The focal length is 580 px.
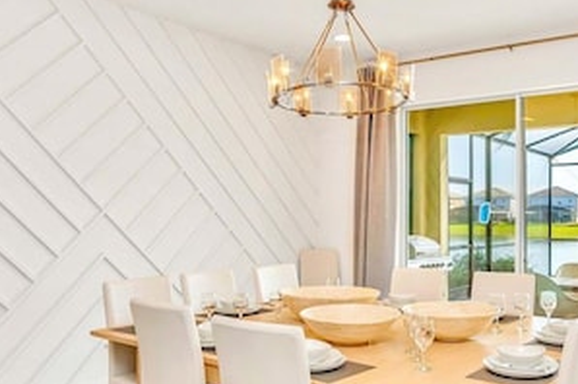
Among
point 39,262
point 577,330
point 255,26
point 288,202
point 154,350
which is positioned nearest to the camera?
point 577,330

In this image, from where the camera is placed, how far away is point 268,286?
3.79 m

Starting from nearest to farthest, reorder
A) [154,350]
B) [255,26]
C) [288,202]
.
1. [154,350]
2. [255,26]
3. [288,202]

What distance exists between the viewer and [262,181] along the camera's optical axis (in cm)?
522

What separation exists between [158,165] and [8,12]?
129 cm

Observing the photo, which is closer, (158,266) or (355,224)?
(158,266)

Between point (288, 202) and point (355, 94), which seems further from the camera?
point (288, 202)

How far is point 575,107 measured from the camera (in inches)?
173

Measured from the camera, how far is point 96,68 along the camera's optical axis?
13.6 feet

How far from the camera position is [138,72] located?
4.37 metres

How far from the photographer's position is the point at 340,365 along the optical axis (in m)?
2.08

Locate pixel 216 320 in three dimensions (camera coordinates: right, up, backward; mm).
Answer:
(-223, -420, -1951)

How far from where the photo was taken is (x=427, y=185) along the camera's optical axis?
17.5 ft

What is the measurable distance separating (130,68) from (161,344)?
251cm

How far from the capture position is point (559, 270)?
4.48 metres

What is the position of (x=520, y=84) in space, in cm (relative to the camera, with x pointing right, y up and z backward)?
(188, 87, -452)

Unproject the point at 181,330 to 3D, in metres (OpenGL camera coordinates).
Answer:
(-0.38, -0.52, -2.25)

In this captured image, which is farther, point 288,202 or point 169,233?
point 288,202

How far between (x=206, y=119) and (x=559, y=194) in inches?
114

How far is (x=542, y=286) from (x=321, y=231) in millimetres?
2192

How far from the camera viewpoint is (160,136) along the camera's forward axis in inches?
176

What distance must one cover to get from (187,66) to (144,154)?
78cm

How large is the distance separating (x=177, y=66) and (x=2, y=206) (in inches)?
62.2
